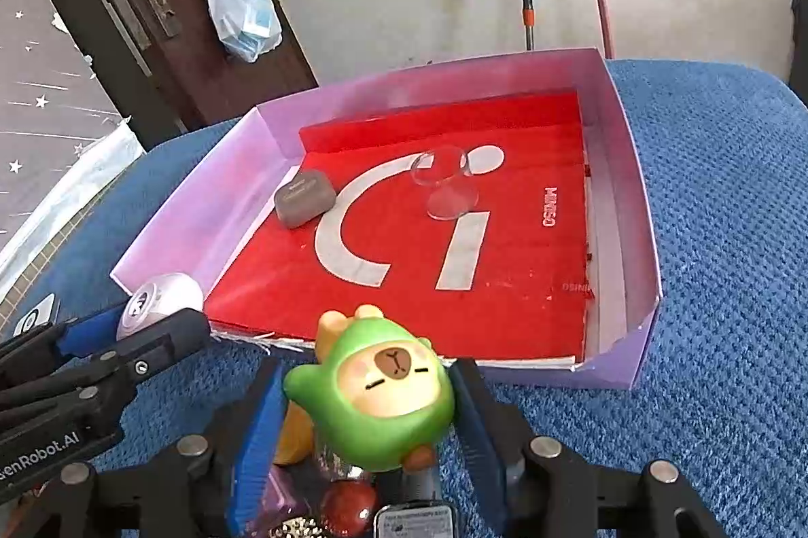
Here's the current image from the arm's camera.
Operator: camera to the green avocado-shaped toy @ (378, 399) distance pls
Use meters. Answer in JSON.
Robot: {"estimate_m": 0.097}
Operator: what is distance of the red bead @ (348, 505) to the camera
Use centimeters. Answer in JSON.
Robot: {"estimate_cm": 14.9}
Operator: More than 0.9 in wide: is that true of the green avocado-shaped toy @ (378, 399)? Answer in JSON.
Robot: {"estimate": true}
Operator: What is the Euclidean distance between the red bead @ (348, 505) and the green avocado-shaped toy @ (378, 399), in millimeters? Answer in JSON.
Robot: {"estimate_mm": 84}
